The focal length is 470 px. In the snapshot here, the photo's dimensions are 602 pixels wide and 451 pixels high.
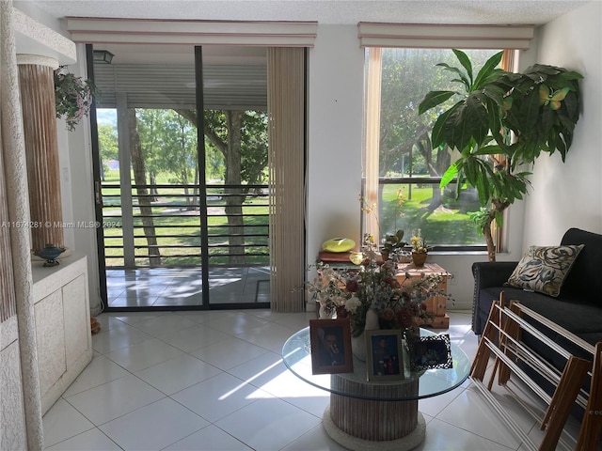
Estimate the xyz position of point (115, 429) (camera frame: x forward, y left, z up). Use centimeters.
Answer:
(244, 96, -106)

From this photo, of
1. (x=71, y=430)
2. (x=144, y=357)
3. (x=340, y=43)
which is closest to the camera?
(x=71, y=430)

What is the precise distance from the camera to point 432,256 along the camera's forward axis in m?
4.32

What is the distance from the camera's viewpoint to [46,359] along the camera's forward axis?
8.65ft

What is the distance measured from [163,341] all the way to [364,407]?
1921 millimetres

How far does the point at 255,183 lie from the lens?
434 centimetres

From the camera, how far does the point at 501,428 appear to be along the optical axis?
95.7 inches

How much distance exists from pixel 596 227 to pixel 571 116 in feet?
2.80

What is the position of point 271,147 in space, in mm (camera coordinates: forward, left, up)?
(4125, 260, 680)

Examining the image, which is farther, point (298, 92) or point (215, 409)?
point (298, 92)

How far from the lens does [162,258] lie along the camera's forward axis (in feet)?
15.1

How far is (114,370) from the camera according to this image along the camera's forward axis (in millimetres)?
3119

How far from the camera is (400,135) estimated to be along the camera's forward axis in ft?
14.0

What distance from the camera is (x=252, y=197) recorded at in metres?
4.37

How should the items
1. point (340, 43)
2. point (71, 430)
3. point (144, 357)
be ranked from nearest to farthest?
1. point (71, 430)
2. point (144, 357)
3. point (340, 43)

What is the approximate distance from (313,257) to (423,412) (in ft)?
6.29

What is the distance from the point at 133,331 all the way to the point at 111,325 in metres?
0.25

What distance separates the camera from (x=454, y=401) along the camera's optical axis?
8.89 ft

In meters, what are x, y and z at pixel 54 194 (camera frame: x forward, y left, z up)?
(3.05, 1.60, 0.20)

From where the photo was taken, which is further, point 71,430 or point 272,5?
point 272,5

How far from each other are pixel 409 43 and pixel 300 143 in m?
1.24

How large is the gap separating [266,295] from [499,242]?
226 centimetres
